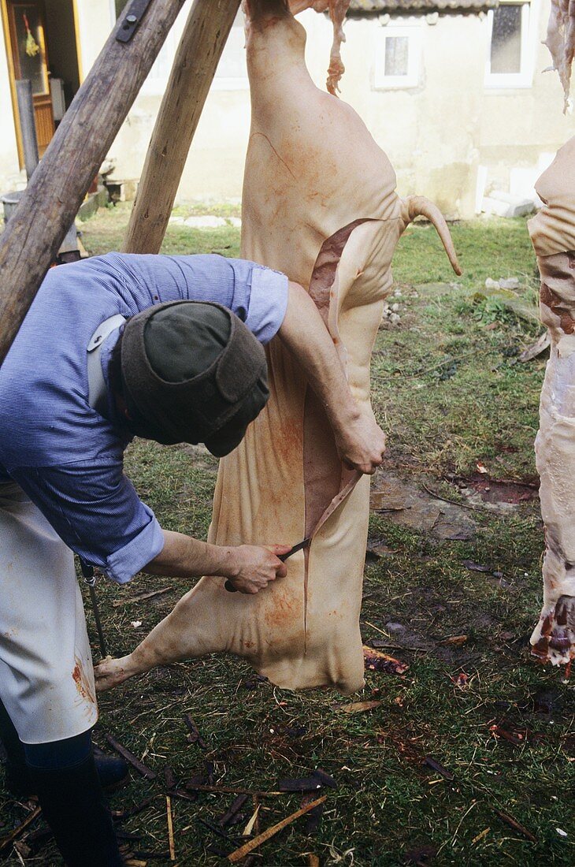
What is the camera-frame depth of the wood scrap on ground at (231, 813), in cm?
272.5
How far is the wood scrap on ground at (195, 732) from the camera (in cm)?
308.0
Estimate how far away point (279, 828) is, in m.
2.633
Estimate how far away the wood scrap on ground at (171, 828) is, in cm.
266.2
